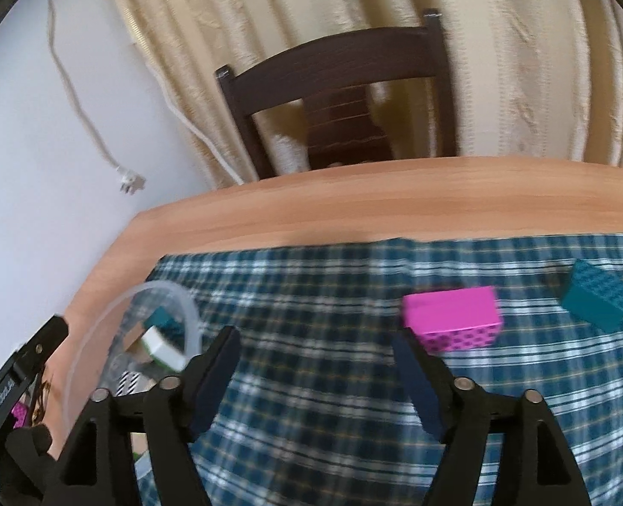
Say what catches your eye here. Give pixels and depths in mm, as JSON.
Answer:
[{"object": "pink studded plastic brick", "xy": [451, 316], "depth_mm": 134}, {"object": "wooden bench", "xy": [314, 200], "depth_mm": 325}, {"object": "plaid blue cloth", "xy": [336, 398], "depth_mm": 146}]

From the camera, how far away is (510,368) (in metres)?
0.118

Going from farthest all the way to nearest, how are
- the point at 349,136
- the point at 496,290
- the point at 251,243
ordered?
the point at 349,136 > the point at 251,243 > the point at 496,290

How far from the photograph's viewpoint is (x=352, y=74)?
0.330m

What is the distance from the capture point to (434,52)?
0.257m

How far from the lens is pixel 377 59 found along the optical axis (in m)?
0.301

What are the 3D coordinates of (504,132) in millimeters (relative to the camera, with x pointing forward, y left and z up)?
(333, -335, 215)

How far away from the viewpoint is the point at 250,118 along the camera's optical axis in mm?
447

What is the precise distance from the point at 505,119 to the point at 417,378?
0.469 meters

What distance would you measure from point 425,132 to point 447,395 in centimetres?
52.7

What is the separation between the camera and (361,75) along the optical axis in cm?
32.7

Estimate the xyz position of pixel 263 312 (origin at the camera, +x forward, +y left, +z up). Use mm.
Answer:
(219, 41, -51)

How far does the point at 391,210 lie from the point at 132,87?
0.802 meters

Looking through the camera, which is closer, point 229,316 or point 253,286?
point 229,316

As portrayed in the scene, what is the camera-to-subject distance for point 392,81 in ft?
1.474

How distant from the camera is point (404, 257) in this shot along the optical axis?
208 mm

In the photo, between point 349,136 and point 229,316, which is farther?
point 349,136

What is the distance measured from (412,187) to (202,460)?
0.334 metres
